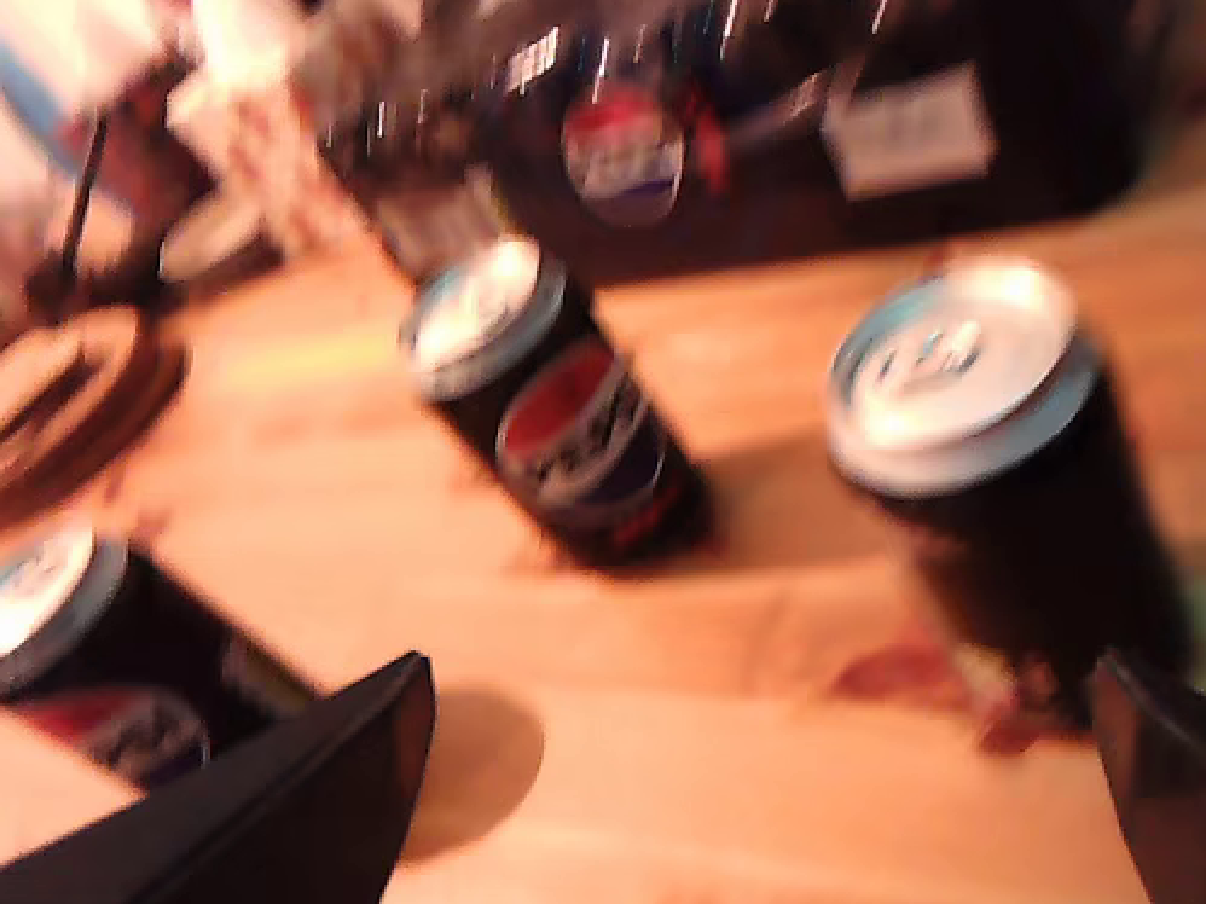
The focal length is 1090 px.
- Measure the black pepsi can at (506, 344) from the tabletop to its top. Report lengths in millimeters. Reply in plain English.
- It's 113 mm tall.
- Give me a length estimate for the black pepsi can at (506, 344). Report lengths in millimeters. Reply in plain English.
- I make the black pepsi can at (506, 344) about 118 mm.
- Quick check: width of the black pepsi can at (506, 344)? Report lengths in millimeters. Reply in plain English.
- About 55 mm across.
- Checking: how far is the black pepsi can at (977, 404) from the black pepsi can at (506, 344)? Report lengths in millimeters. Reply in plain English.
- approx 166 mm
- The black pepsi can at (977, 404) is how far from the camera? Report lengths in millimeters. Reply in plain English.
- Looks like 218 mm.
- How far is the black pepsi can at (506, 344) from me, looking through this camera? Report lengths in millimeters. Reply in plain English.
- It's about 332 mm away.
